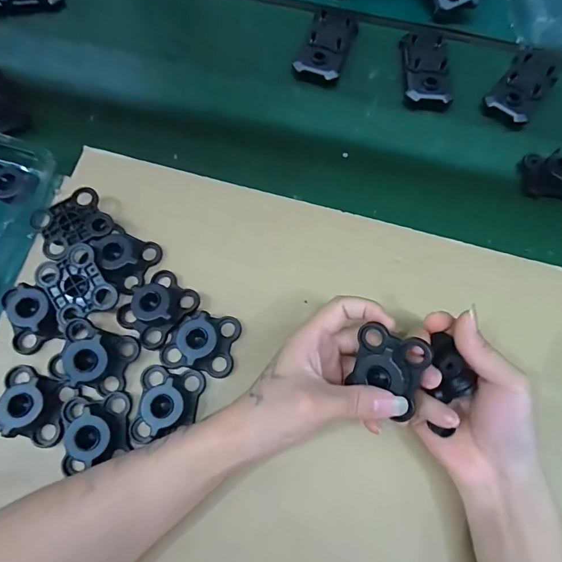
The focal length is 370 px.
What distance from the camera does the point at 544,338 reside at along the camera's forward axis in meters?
0.314

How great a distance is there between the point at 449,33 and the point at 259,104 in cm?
25.0

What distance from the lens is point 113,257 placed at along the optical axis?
32.9cm

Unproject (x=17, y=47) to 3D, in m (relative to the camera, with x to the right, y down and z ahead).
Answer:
(-0.297, -0.264, 0.453)

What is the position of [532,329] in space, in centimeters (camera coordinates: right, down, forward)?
(22.0, 4.3, 31.7)

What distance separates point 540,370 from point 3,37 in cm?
66.1

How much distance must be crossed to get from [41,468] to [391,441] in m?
0.269

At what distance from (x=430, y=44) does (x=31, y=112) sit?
0.453 metres

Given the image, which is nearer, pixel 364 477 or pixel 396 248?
pixel 364 477

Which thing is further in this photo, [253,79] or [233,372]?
[253,79]

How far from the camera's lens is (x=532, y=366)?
0.310 m

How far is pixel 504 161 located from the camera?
407 millimetres

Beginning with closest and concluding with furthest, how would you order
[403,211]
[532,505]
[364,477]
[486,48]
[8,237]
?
[532,505] < [364,477] < [8,237] < [403,211] < [486,48]

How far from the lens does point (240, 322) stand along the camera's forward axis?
322mm

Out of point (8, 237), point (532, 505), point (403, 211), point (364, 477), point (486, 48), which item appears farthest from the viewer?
point (486, 48)

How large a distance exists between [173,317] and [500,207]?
347 mm

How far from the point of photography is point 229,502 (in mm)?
282

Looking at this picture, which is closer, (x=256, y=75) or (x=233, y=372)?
(x=233, y=372)

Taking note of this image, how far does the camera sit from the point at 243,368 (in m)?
0.311

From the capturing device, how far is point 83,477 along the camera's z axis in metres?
0.250

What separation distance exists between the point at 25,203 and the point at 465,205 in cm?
42.2

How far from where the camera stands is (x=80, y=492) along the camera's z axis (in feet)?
0.778

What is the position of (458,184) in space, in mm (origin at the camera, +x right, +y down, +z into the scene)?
(193, -104, 401)
